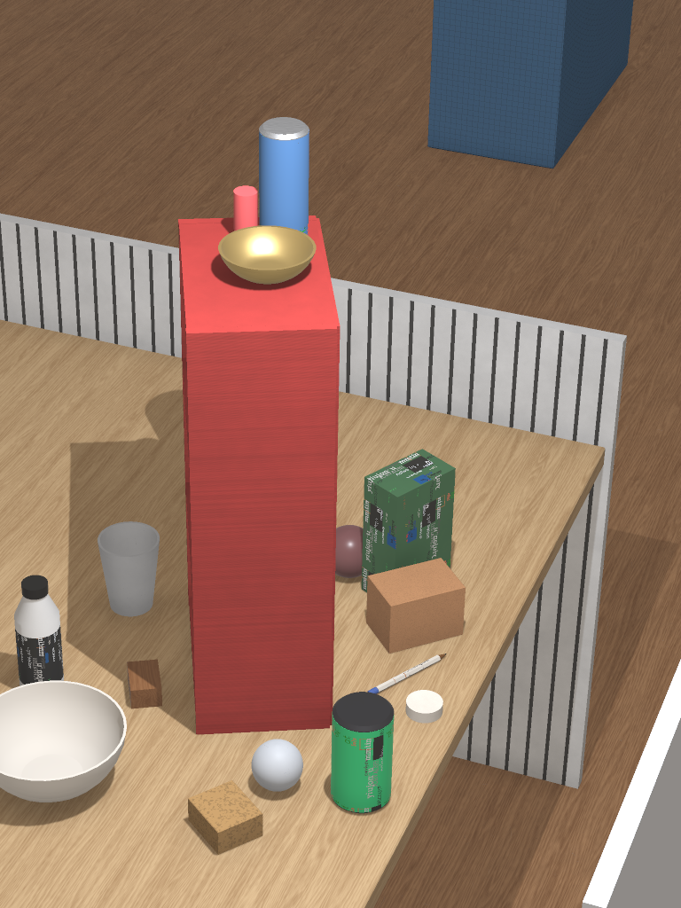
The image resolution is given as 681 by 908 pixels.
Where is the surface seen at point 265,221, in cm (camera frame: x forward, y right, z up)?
(229.8, -8.0, 24.9)

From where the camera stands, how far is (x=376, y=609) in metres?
2.572

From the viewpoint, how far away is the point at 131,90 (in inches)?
217.76

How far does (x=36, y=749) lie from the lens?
2.397 meters

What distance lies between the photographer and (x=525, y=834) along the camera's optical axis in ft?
10.510

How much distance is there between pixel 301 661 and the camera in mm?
2391

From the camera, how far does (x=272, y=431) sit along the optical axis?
7.297 feet

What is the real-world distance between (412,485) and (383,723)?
0.389m

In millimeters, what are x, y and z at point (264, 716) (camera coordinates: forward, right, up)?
(2428, -86, -298)

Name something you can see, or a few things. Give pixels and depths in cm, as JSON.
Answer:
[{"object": "box", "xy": [225, 817], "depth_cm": 227.1}]

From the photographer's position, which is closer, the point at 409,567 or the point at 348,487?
the point at 409,567

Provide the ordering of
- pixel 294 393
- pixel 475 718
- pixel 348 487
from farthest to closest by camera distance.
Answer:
pixel 475 718
pixel 348 487
pixel 294 393

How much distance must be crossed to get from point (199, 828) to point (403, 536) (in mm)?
479

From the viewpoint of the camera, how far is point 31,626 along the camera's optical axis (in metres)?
2.427

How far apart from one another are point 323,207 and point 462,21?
22.17 inches

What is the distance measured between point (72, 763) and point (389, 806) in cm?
35.6

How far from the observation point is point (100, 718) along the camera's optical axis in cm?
239.3

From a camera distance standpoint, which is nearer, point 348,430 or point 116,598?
point 116,598
